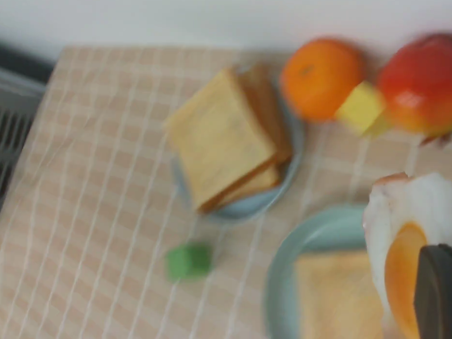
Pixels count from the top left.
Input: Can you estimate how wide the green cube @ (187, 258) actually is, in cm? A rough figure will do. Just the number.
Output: 5
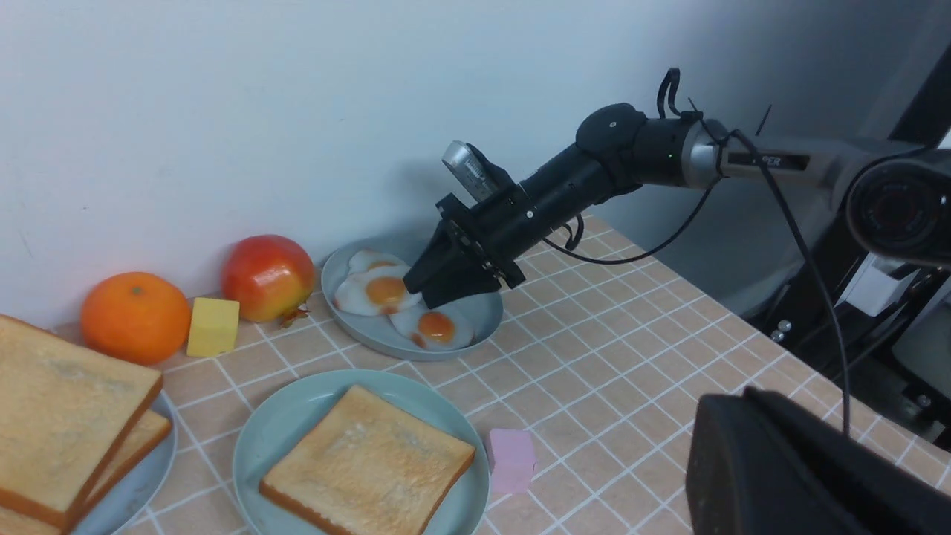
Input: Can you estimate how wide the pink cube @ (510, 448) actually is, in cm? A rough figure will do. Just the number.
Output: 4
